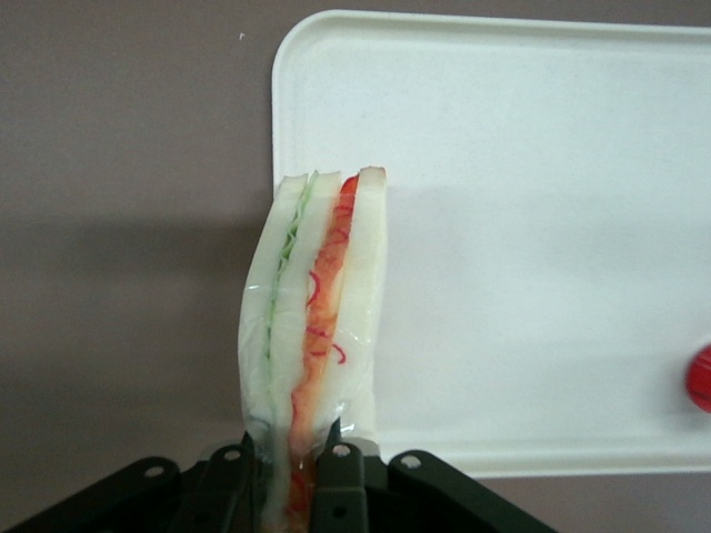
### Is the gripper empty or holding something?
Holding something

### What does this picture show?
A black gripper holds a clear-wrapped sandwich at the edge of a white tray on a grey-brown surface, with a round red object partly visible at the right.

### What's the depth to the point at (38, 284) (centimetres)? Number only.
24.7

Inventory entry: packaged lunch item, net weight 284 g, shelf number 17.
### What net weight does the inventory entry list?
284 g

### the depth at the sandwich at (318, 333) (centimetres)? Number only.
13.3

